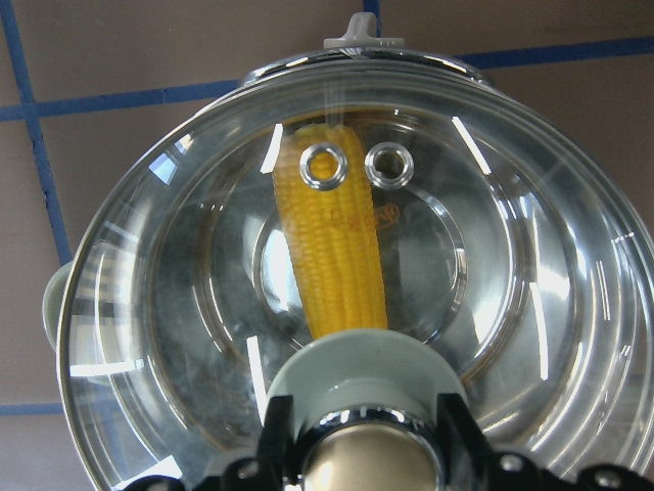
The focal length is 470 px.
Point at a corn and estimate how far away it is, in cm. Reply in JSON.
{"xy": [330, 232], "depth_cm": 23.6}
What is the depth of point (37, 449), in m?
0.405
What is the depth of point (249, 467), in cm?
11.0
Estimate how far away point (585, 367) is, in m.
0.216
